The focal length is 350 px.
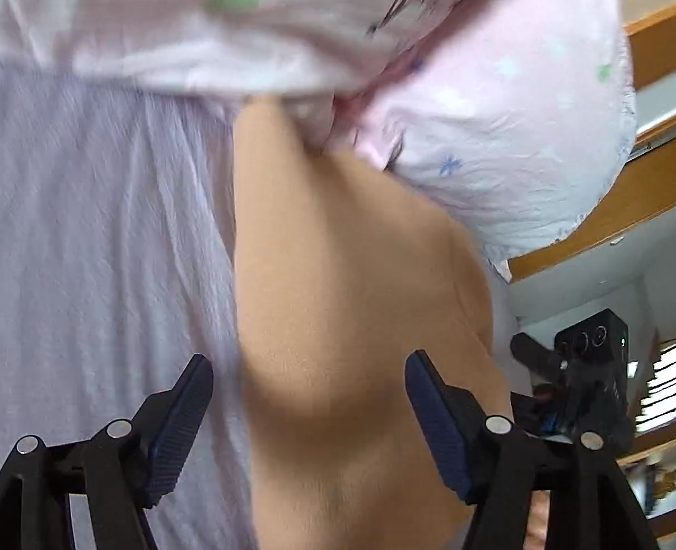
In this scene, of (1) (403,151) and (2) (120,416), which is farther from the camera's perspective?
(1) (403,151)

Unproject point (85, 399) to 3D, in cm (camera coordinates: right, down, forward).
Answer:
(-8.6, 4.4, 9.0)

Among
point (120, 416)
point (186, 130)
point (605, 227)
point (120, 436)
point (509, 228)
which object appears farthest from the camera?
point (605, 227)

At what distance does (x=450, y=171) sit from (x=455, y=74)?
0.317 ft

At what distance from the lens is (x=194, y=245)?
0.152m

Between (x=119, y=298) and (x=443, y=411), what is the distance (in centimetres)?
12.0

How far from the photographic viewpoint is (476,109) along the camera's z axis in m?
0.268

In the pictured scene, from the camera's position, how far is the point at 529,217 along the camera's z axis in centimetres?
39.6

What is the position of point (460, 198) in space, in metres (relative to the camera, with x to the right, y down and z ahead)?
(0.132, -0.081, 0.350)

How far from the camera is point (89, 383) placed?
0.093 m

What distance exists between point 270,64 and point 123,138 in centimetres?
8.2

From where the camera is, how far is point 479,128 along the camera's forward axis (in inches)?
11.15

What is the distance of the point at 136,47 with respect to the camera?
108 millimetres

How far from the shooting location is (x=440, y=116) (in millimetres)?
271

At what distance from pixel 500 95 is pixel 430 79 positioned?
0.068 m

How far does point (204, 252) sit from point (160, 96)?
0.312 feet

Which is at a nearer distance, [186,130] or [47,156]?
[47,156]

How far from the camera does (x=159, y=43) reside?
4.42 inches

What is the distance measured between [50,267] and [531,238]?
540 millimetres

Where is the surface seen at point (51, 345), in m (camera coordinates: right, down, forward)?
(-0.098, 0.025, 0.087)

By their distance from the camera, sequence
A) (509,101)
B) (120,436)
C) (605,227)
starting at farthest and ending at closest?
(605,227) > (509,101) > (120,436)

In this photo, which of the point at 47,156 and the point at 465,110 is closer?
the point at 47,156

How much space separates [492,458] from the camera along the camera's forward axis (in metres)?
0.067
